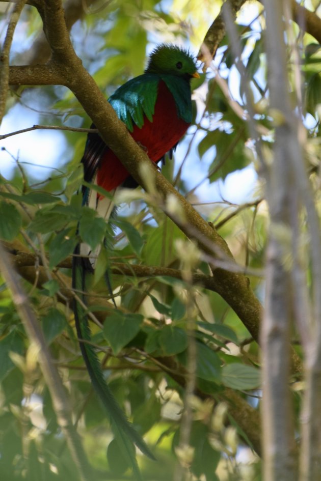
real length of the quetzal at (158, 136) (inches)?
It's 31.2 in long.
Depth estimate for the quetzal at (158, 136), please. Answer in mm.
Its depth is about 1771 mm.
